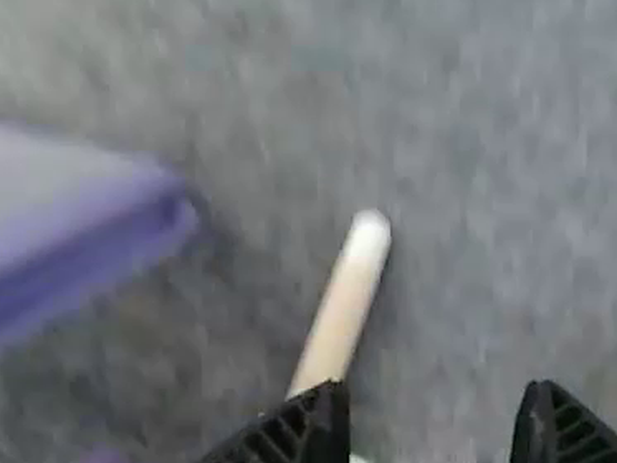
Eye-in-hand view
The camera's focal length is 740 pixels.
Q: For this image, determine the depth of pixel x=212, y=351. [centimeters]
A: Looks like 22.3 cm.
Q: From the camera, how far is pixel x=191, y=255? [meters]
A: It's 0.236 m away.
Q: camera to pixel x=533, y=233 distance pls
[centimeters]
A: 21.7 cm.
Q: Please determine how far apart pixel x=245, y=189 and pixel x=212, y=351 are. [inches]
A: About 2.0 in apart.
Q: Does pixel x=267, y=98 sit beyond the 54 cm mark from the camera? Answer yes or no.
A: No
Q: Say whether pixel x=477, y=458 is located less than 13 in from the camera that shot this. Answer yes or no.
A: Yes
